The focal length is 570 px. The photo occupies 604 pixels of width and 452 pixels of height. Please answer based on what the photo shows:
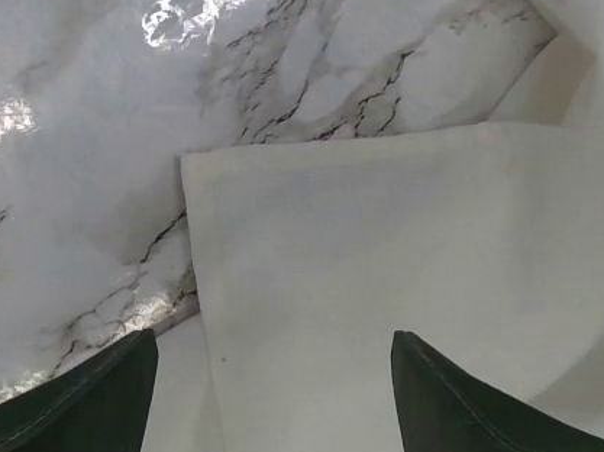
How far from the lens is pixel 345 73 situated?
20.7 centimetres

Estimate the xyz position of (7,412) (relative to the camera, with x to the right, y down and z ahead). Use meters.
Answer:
(-0.047, 0.030, 0.088)

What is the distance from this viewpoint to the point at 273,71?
199mm

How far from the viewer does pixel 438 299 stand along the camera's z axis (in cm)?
24.2

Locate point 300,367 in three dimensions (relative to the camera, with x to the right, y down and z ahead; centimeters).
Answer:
(-0.1, 5.8, 22.9)

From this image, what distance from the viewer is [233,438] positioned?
0.226m

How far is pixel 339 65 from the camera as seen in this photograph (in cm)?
20.6

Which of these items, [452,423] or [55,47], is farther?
[55,47]

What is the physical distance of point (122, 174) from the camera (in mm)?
189

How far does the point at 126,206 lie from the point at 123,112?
3.1 cm

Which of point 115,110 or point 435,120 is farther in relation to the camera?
point 435,120

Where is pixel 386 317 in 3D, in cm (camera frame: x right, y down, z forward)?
(3.5, 3.9, 23.7)

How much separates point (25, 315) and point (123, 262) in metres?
0.037

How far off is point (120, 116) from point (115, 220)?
0.034 meters

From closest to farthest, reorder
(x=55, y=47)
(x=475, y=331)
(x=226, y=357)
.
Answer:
(x=55, y=47) < (x=226, y=357) < (x=475, y=331)

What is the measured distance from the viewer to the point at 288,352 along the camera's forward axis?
225mm

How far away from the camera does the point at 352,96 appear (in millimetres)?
210

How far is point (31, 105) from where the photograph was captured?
0.576 ft

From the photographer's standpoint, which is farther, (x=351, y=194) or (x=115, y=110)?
(x=351, y=194)

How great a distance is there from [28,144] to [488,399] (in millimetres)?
154

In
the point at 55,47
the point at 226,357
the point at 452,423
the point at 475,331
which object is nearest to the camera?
the point at 452,423

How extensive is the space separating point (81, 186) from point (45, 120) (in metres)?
0.023

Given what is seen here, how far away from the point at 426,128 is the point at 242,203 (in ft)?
0.255
